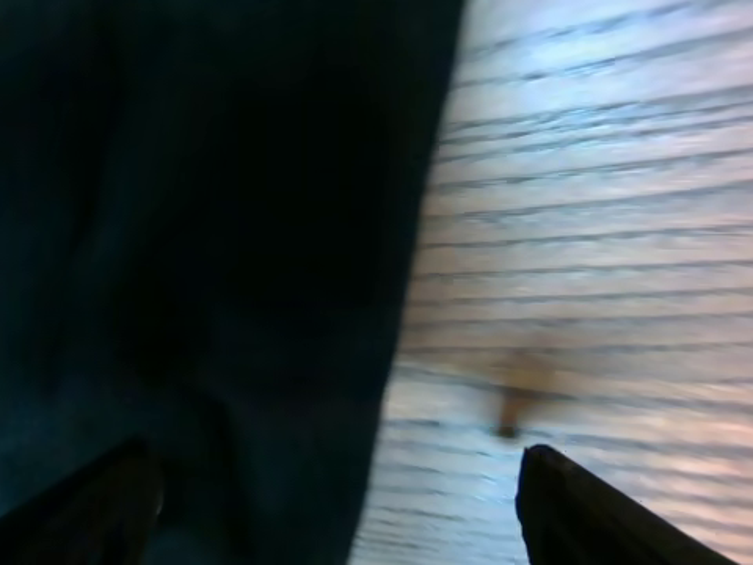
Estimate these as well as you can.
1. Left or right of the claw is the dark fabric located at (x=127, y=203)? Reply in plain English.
Relative to my fingers, the dark fabric located at (x=127, y=203) is on my left.
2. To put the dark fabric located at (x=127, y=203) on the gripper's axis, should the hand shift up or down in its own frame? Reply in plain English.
To aim directly at the dark fabric located at (x=127, y=203), the end effector must shift, in its own frame, up.
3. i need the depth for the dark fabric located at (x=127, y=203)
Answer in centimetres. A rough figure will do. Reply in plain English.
The image puts the dark fabric located at (x=127, y=203) at a depth of 10 cm.
